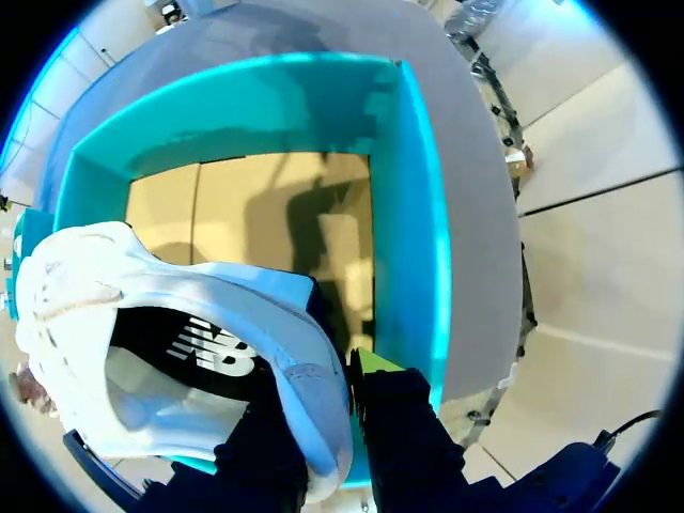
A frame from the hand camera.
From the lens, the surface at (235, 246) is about 231mm away.
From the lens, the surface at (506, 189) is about 263mm away.
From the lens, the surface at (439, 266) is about 105mm away.
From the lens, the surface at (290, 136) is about 207mm away.
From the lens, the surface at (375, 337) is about 237mm away.
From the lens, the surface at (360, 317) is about 237mm away.
